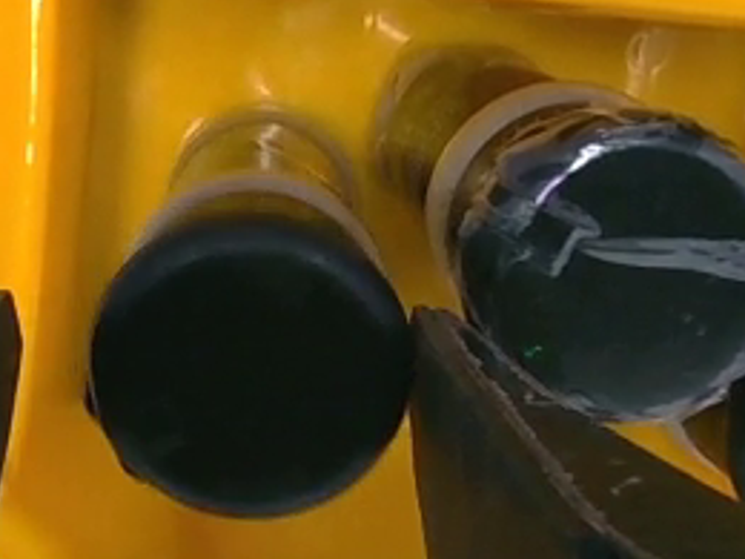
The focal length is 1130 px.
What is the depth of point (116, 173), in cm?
23.9
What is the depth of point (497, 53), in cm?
23.1
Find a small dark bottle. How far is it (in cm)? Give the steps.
Pixel: (250, 351)
Opposite edges: (132, 251), (405, 402)
Size in the image = sqrt((405 - 132)**2 + (402 - 251)**2) = 312 px
Actual size ~ 3.7 cm
Distance = focal length * actual size / size in the image = 1130 * 3.7 / 312 = 13.4 cm
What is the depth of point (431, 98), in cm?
20.6
